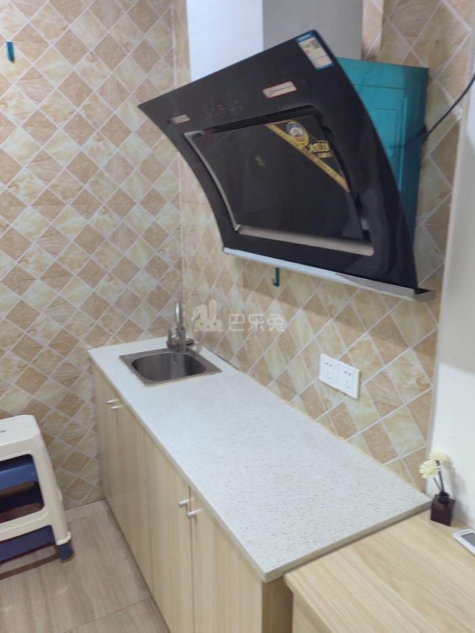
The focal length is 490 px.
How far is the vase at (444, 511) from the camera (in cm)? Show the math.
Endpoints: (442, 492), (442, 524)
Actual size ≈ 7.9 cm
Size in pixels = 524 - 492 = 32 px
Distance = focal length × actual size / size in pixels = 490 × 7.9 / 32 = 121.0 cm
